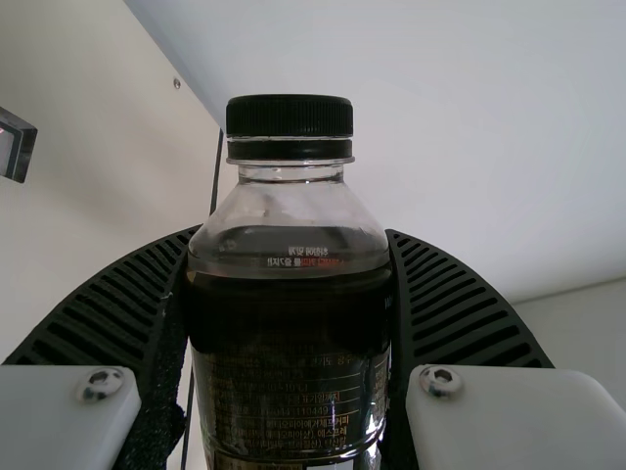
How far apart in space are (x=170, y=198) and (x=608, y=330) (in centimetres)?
189.7

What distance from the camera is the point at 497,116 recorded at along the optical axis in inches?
25.06

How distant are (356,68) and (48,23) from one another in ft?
1.237

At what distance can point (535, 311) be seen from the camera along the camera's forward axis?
1920mm

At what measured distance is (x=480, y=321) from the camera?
8.5cm

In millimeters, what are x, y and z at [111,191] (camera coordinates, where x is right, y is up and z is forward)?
(-237, 44, 445)

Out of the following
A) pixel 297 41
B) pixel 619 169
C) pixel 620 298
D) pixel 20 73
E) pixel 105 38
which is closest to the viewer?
pixel 20 73

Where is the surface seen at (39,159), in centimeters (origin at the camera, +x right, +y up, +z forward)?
(-25.6, 6.5, 35.3)

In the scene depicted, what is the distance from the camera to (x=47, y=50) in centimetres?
36.0

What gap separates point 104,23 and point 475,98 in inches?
20.76

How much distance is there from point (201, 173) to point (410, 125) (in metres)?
0.375

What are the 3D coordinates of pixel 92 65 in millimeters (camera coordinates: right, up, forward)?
(-243, 180, 417)

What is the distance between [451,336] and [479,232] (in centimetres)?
105.2

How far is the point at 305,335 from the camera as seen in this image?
93 mm

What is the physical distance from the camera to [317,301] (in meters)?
0.092

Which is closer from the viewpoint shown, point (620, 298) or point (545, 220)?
point (545, 220)

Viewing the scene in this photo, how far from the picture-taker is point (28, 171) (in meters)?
0.342

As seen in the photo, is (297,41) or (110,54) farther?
(297,41)

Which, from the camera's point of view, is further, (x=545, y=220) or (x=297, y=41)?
(x=545, y=220)

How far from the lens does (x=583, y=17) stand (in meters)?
0.483

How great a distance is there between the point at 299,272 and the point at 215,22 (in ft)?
1.742

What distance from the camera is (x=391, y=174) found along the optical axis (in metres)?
0.804

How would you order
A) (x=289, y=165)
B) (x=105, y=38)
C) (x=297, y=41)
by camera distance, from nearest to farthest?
(x=289, y=165) → (x=105, y=38) → (x=297, y=41)
